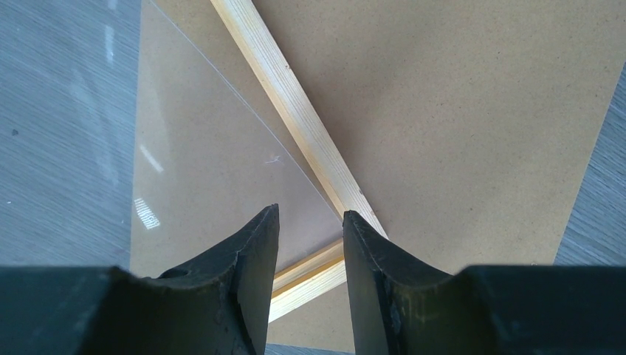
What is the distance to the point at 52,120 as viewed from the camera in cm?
20.7

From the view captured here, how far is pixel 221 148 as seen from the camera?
0.686ft

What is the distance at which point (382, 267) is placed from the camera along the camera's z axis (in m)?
0.079

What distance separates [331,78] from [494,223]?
0.154 meters

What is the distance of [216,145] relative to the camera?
0.209 meters

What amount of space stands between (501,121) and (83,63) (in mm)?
273

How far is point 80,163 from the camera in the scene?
0.699 feet

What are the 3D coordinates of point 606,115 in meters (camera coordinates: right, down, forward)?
(0.197, -0.042, 0.213)

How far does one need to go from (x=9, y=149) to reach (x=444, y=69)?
0.290 metres

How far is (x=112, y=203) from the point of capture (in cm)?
21.9

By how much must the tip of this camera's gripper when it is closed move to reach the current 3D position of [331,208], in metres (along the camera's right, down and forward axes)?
(0.015, 0.003, 0.071)

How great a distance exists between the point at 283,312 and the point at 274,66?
0.157 meters

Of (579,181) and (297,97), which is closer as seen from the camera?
(297,97)

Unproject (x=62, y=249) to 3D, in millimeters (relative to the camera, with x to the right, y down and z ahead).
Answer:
(-181, 51, 226)

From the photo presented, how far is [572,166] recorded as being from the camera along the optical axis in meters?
0.219

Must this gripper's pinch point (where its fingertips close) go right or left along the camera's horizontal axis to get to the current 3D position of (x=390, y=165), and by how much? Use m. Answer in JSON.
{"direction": "right", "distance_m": 0.054}

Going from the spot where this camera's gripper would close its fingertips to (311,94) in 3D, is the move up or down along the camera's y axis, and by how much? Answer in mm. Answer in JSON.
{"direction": "up", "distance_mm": 70}

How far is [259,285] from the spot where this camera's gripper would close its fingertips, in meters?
0.053

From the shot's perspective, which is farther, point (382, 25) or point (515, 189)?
point (515, 189)

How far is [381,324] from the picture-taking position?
6.3cm

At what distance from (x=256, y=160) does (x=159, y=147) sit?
6.4cm

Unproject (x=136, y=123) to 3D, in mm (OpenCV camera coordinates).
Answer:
(-115, -35, 206)

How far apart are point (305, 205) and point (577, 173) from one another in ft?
0.624

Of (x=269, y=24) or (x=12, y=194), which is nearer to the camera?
(x=269, y=24)

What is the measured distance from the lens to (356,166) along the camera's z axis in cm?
21.5
